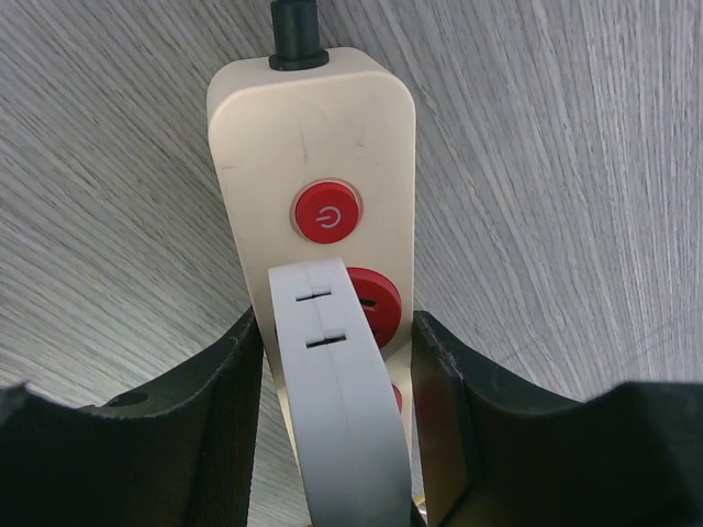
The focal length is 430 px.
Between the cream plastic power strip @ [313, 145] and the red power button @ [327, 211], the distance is 1.6 cm.
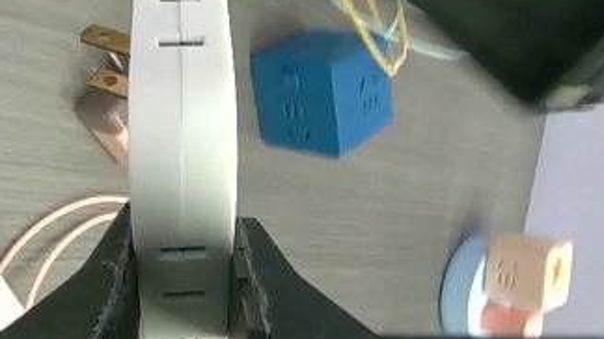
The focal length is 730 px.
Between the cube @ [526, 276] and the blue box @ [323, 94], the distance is 35.8 cm.
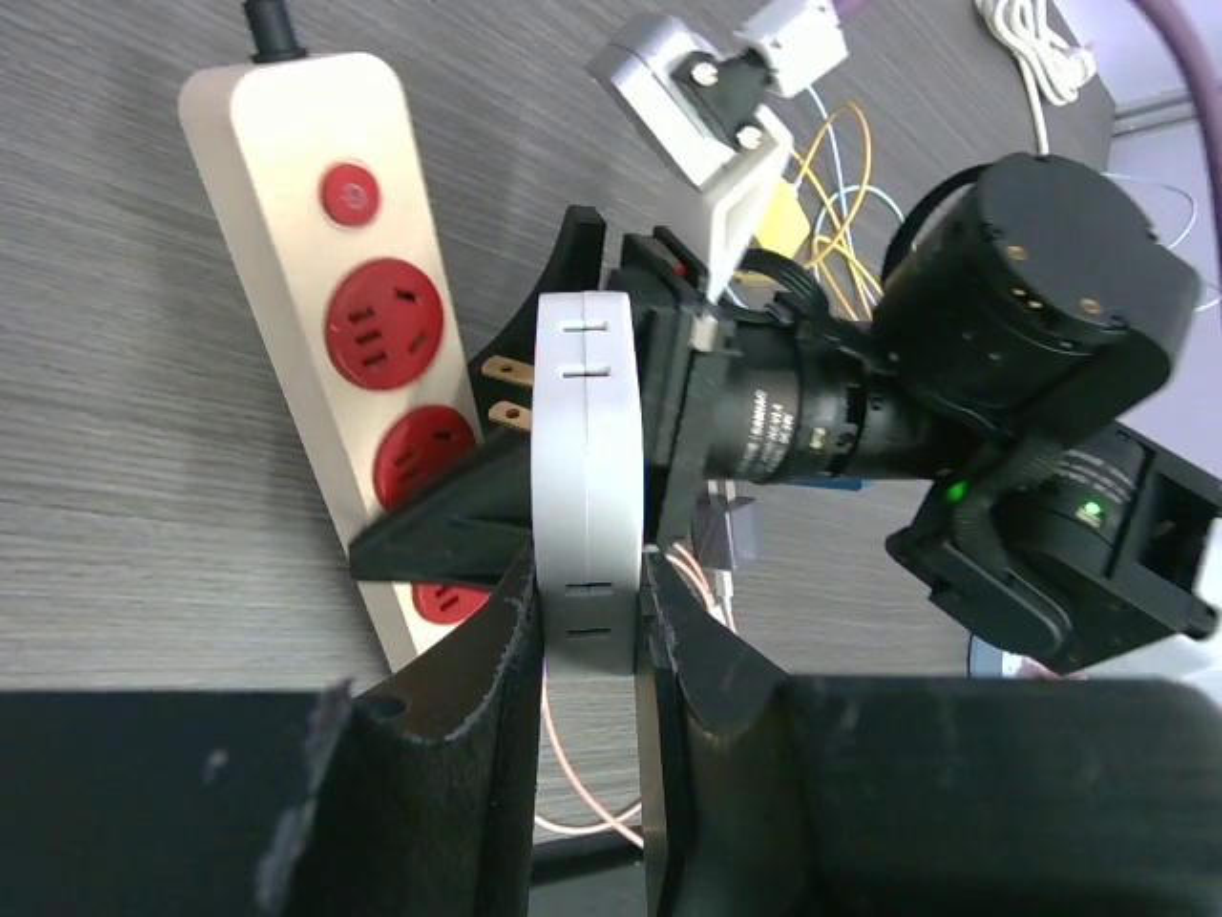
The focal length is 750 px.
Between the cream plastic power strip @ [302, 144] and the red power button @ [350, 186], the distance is 1.5 cm.
